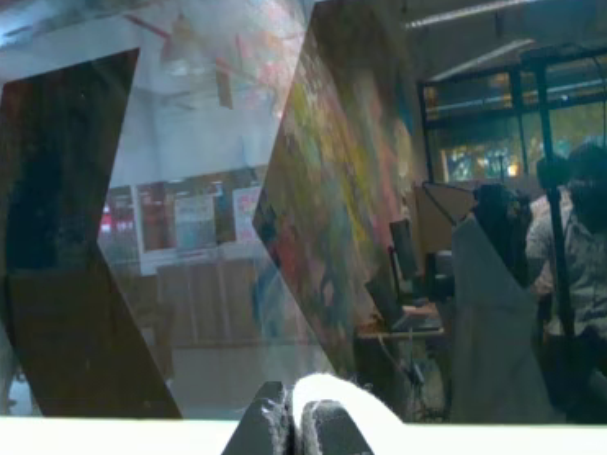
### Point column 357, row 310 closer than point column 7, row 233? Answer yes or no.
yes

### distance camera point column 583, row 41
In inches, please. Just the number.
17.7

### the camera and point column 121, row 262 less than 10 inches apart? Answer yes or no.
no

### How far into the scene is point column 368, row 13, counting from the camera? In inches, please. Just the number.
19.8

